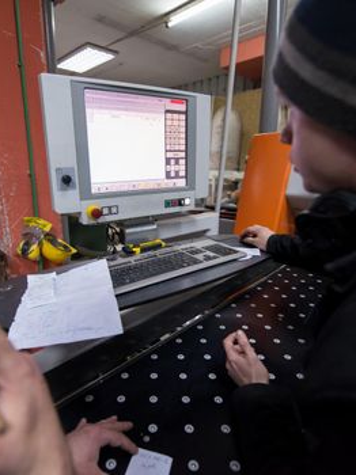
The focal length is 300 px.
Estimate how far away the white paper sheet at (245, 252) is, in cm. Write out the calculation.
Edges: (230, 247), (261, 255)
Actual size: about 10.7 cm
Size in pixels = sqrt((261 - 230)^2 + (255 - 247)^2) = 32 px
Depth = focal length * actual size / size in pixels = 300 * 10.7 / 32 = 100.3 cm
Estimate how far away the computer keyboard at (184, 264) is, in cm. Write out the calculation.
Edges: (113, 285), (239, 250)
Actual size: about 37.1 cm
Size in pixels = sqrt((239 - 113)^2 + (285 - 250)^2) = 131 px
Depth = focal length * actual size / size in pixels = 300 * 37.1 / 131 = 85.0 cm
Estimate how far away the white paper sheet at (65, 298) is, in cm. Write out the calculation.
Edges: (8, 335), (119, 309)
Actual size: about 23.1 cm
Size in pixels = sqrt((119 - 8)^2 + (335 - 309)^2) = 114 px
Depth = focal length * actual size / size in pixels = 300 * 23.1 / 114 = 60.8 cm
